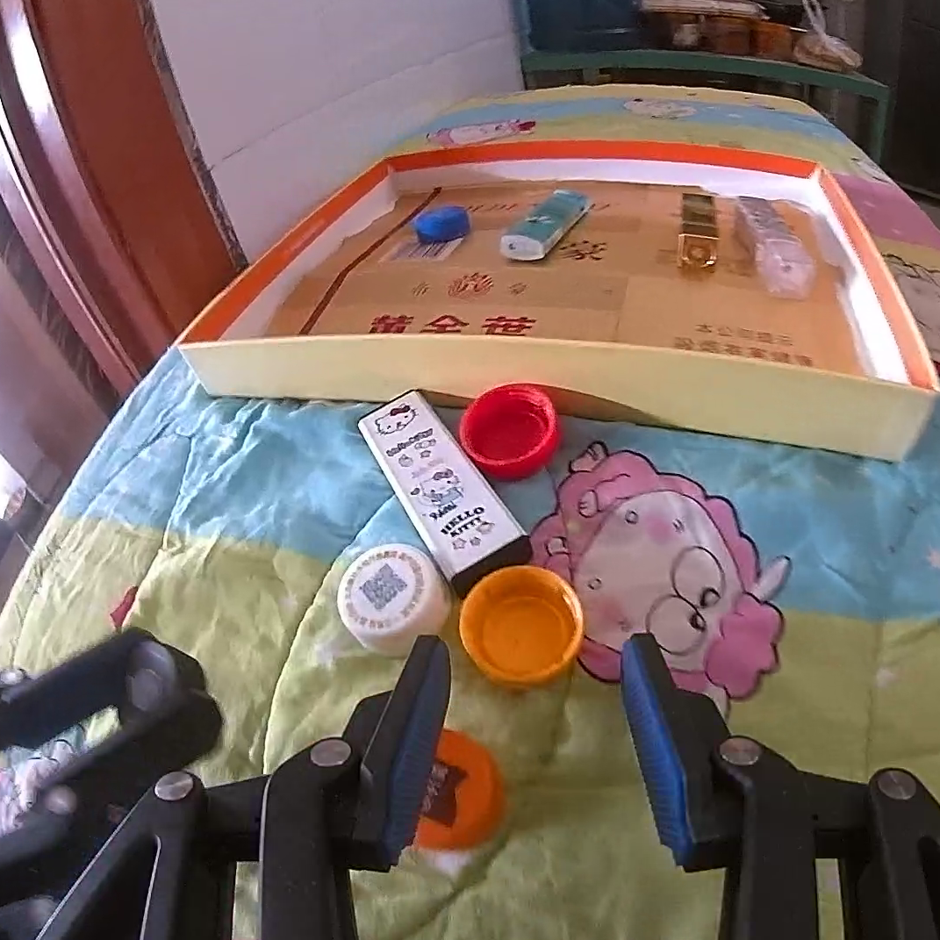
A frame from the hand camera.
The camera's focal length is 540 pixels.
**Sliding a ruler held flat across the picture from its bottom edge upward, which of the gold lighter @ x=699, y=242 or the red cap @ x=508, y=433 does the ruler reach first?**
the red cap

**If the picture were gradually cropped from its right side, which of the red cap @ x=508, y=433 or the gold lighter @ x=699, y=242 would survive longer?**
the red cap

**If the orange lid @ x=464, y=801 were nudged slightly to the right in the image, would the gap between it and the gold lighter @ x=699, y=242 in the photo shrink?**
yes

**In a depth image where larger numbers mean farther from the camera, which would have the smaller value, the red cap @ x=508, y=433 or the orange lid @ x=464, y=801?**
the orange lid

